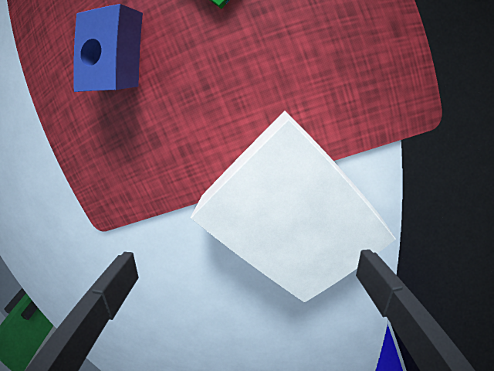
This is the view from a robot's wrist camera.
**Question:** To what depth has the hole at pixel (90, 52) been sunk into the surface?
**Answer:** ~20 millimetres

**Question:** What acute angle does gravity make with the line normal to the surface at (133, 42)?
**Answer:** ~90 degrees

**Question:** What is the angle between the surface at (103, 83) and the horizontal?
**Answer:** ~0 degrees

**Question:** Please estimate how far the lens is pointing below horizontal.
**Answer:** ~65 degrees

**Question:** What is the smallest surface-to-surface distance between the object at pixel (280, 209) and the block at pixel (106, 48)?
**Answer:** ~122 millimetres

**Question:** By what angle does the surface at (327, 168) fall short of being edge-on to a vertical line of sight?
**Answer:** ~90 degrees

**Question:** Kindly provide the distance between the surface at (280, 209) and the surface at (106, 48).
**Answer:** ~202 millimetres

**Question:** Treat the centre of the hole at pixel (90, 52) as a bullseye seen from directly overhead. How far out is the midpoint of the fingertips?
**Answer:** ~183 millimetres

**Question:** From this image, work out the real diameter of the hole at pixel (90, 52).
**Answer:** ~25 millimetres

